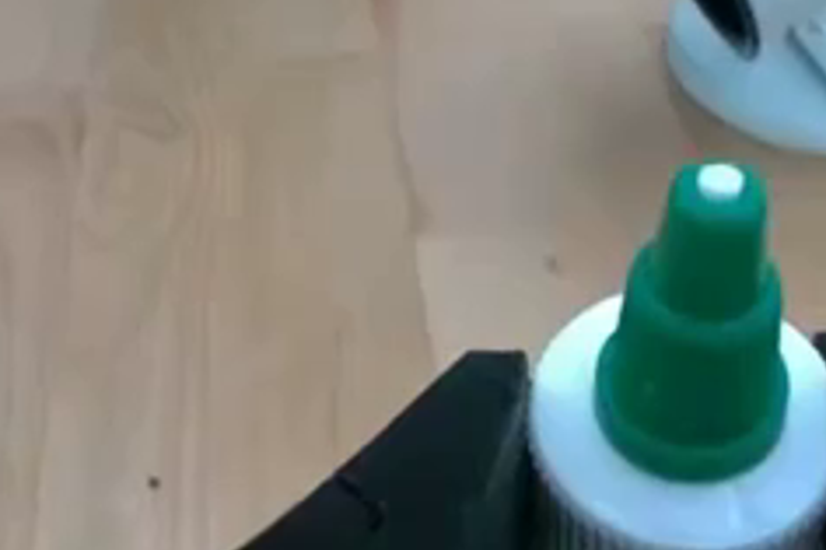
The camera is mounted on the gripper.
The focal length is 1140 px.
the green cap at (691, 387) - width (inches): 0.4
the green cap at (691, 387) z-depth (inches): 3.2
